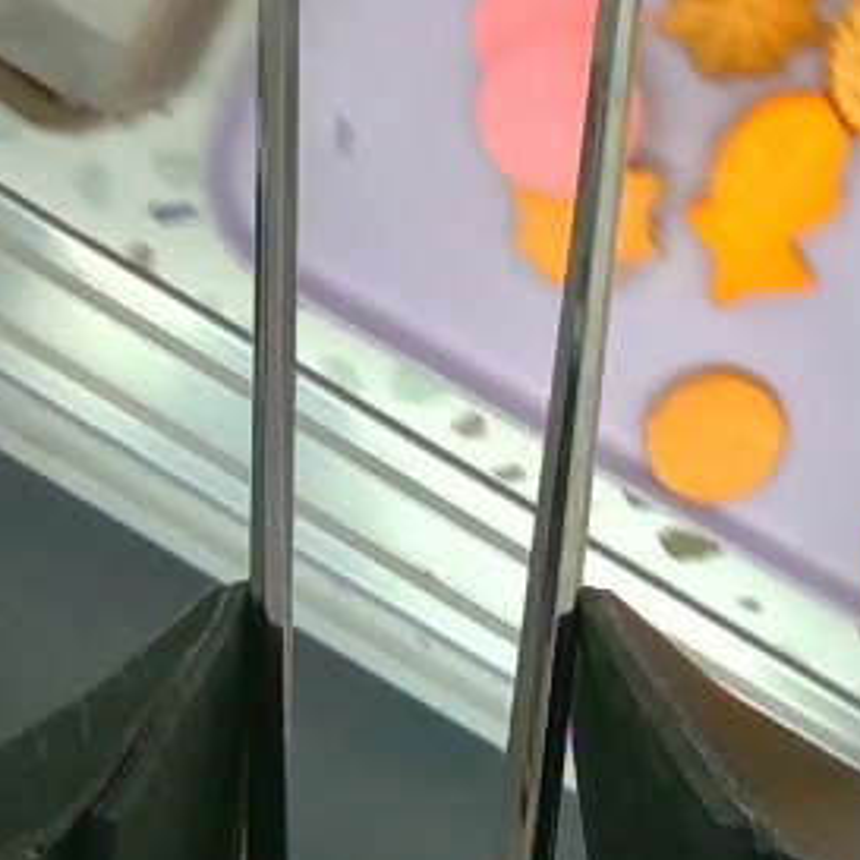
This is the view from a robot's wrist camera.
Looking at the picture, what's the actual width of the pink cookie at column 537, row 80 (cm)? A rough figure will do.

I'd estimate 3 centimeters.

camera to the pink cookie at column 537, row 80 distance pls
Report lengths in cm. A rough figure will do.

Approximately 34 centimeters.

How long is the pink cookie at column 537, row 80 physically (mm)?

Looks like 42 millimeters.

